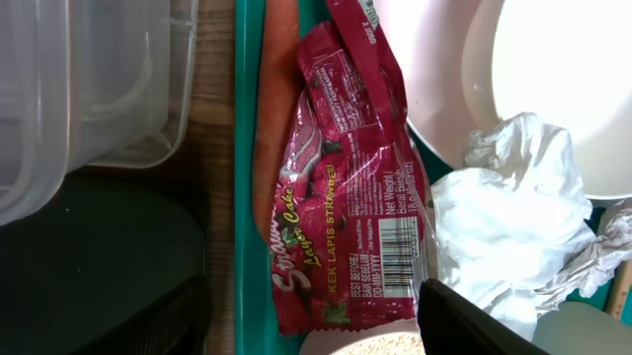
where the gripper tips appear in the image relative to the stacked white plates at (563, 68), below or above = below
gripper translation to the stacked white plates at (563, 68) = right: 0.128 m / up: 0.051 m / forward: 0.102 m
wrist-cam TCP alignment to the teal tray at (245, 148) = left: 0.034 m / up: 0.017 m
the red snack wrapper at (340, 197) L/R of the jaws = right
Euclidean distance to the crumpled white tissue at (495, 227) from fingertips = 0.081 m
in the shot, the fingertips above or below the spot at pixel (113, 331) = above
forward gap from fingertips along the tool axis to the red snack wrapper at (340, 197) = 0.057 m
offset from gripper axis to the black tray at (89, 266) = left: 0.127 m / down: 0.051 m
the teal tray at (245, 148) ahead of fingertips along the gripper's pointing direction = 0.075 m
